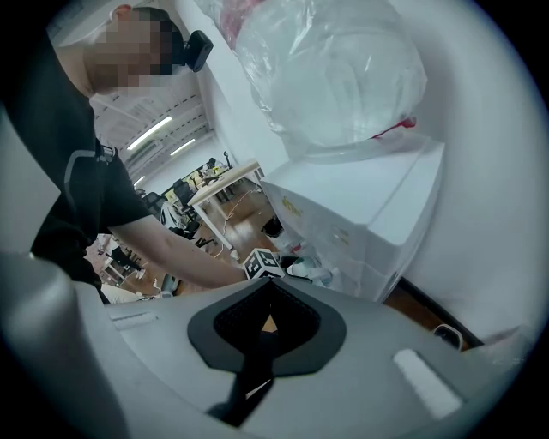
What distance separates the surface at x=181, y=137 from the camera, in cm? Approx. 331 cm
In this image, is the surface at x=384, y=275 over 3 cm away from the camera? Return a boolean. True
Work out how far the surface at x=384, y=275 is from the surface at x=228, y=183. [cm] Approx. 139 cm
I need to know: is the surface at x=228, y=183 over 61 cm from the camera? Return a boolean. True
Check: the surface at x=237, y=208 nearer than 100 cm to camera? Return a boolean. False
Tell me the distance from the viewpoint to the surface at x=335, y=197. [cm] Approx. 11 cm
